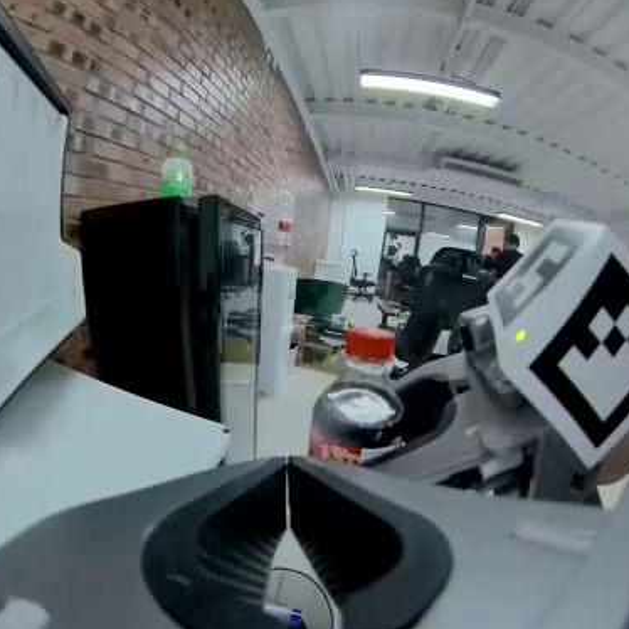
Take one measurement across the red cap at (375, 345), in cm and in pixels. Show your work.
Physical span ≈ 2.9 cm
Edges: (347, 345), (394, 345)
Span in the image = 394 - 347 = 47 px
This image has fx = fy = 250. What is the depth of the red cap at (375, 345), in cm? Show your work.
Depth = focal length * physical span / span in the image = 250 * 2.9 / 47 = 15.4 cm
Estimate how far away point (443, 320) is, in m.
1.322
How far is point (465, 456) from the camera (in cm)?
9.0
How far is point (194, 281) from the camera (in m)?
0.503
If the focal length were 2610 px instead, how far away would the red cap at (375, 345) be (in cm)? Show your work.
Depth = focal length * physical span / span in the image = 2610 * 2.9 / 47 = 161.0 cm
